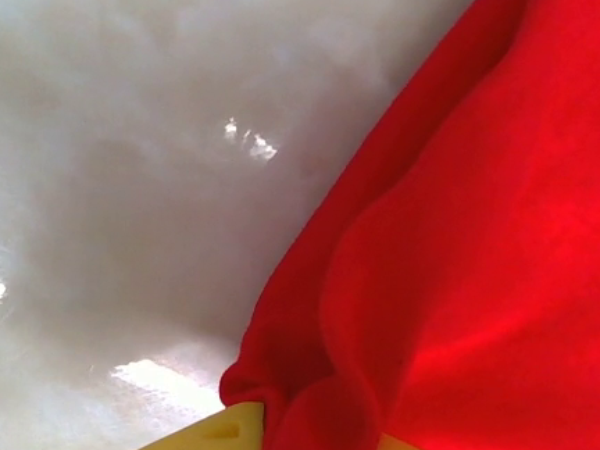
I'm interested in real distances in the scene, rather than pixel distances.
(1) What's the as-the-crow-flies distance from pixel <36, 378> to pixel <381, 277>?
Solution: 6.9 cm.
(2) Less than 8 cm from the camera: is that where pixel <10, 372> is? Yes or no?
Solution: No.
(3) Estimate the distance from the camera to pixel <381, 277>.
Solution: 10.0 cm.
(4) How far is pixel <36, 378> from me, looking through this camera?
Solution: 10.3 cm.
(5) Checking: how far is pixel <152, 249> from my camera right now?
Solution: 10.2 cm.
